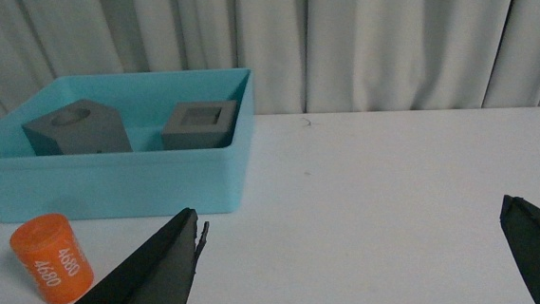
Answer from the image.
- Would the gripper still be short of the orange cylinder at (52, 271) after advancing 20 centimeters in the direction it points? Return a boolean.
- false
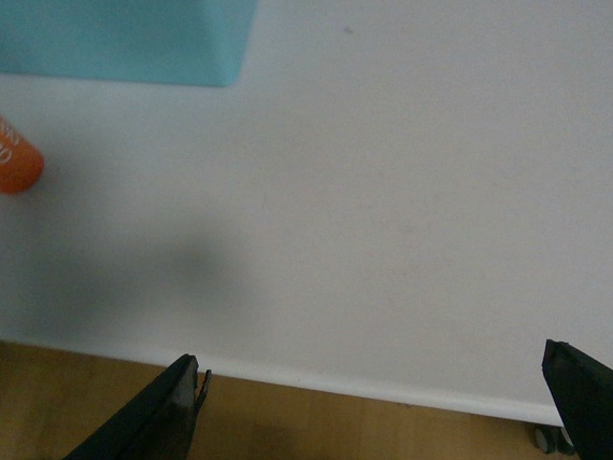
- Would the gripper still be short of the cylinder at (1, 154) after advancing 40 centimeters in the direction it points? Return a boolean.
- false
